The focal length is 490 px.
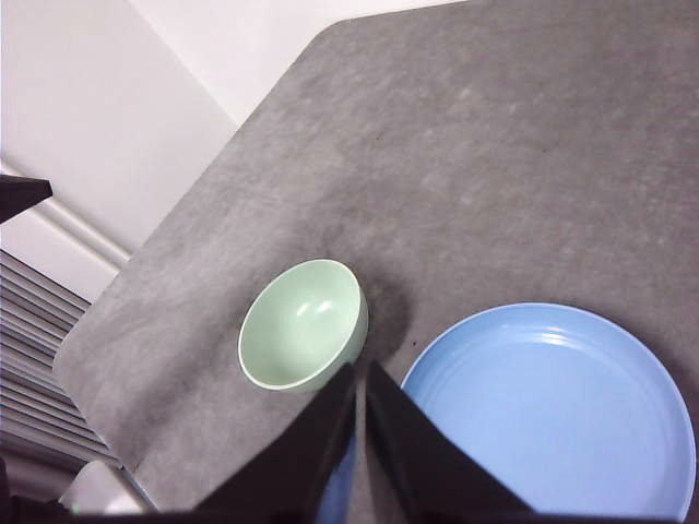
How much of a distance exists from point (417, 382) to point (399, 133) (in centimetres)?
36.0

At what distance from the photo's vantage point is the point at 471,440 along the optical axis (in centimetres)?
36.6

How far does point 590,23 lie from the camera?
581 mm

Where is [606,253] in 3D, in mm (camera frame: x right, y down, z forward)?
(204, -5, 406)

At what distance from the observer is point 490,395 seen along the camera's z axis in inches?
14.90

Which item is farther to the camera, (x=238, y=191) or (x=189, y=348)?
(x=238, y=191)

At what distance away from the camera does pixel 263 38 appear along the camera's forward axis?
3.369 feet

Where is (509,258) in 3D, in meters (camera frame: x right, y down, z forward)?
(0.138, -0.002, 0.449)

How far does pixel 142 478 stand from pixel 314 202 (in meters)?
0.371

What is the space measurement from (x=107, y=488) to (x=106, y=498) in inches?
0.43

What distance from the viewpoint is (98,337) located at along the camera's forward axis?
2.334 ft

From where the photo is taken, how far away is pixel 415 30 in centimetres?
78.2

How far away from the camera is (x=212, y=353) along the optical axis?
576 mm

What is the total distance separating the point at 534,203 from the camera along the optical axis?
470mm

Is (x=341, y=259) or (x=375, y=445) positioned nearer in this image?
(x=375, y=445)

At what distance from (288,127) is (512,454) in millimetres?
615

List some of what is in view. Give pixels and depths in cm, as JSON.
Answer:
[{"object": "green bowl", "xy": [303, 323], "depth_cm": 52.4}, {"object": "blue plate", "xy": [552, 409], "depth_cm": 35.5}]

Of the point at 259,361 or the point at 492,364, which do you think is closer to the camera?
the point at 492,364
